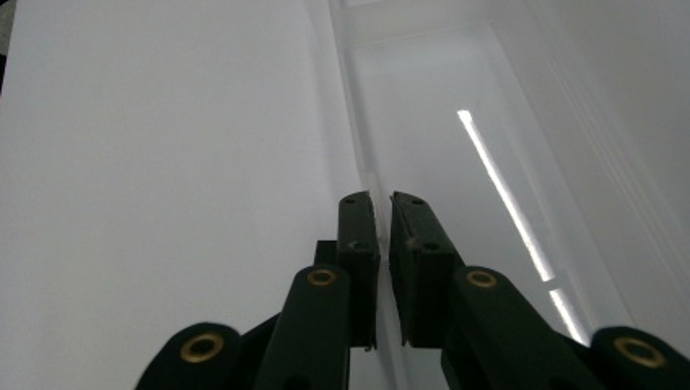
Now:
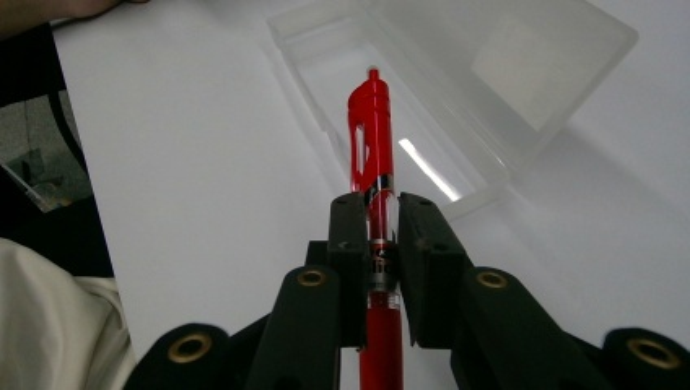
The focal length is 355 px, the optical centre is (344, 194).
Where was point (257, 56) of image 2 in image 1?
[296, 17]
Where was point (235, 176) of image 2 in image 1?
[198, 252]
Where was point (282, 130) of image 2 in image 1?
[299, 178]
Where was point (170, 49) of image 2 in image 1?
out of view
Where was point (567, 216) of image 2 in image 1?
out of view
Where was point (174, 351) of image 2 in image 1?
on the gripper
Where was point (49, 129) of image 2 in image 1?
hidden
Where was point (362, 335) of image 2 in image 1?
on the gripper
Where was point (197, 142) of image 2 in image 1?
[161, 161]
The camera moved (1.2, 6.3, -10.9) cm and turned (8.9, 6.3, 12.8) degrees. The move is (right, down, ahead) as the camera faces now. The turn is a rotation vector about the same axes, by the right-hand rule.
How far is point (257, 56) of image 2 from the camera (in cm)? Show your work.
Match in image 1: (296, 17)
Lens distortion: small
Without the rotation = (296, 17) rotated by (-8.9, -6.3, -12.8) degrees = (229, 96)
Parallax in y = 96 - 56 = 40 px
Pixels from centre = 96 - 194 = -98 px
Depth = (focal length * move down - pixels from centre * move ahead) / parallax = (355 * 6.3 - (-98) * (-10.9)) / 40 = (2236.5 - 1068.2) / 40 = 1168.3 / 40 = 29.2 cm
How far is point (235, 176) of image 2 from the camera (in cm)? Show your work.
Match in image 1: (198, 252)
Lens distortion: small
Without the rotation = (198, 252) rotated by (-8.9, -6.3, -12.8) degrees = (167, 354)
Parallax in y = 354 - 176 = 178 px
Pixels from centre = 354 - 194 = 160 px
Depth = (focal length * move down - pixels from centre * move ahead) / parallax = (355 * 6.3 - 160 * (-10.9)) / 178 = (2236.5 - (-1744)) / 178 = 3980.5 / 178 = 22.4 cm
